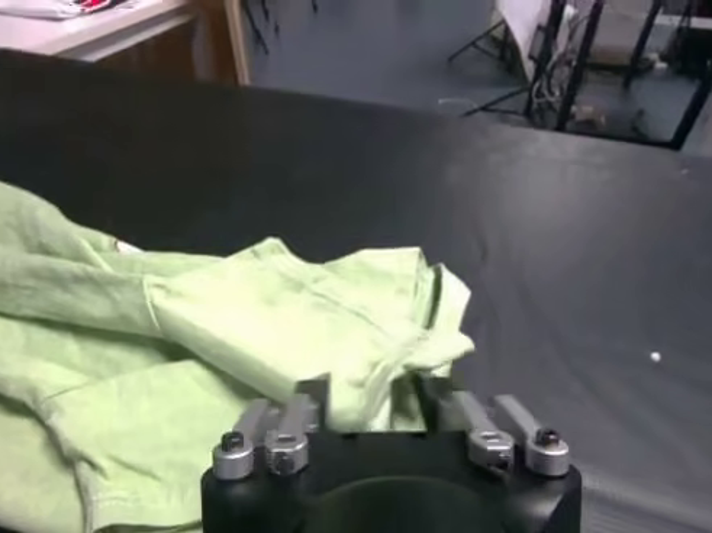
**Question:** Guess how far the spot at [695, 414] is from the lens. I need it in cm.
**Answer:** 27.6

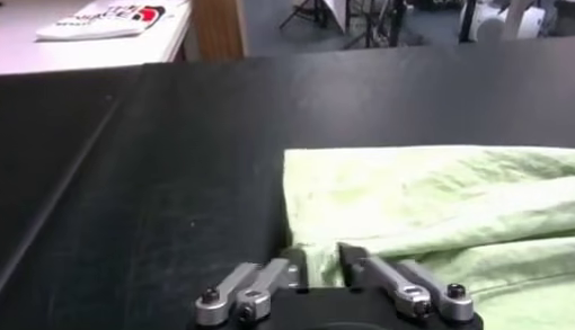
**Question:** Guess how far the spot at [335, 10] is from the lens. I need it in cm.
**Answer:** 304.9

